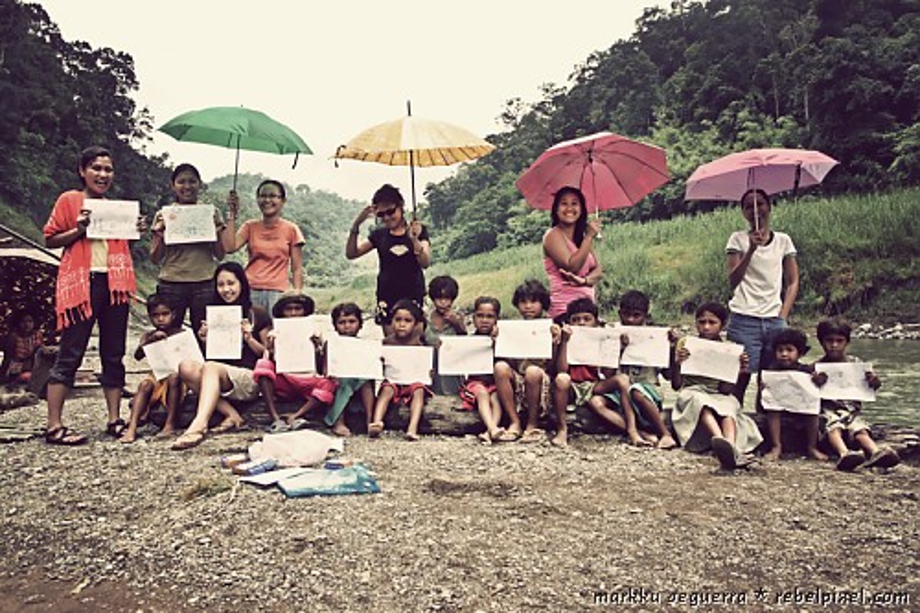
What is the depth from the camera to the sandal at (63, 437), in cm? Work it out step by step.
Edge pixels: (43, 434), (86, 437)
True span across the line of sight ≈ 29.7 cm
Apparent span = sqrt((86 - 43)^2 + (437 - 434)^2) = 43 px
Focal length ≈ 710 px
Depth = focal length * true span / apparent span = 710 * 29.7 / 43 = 490.4 cm
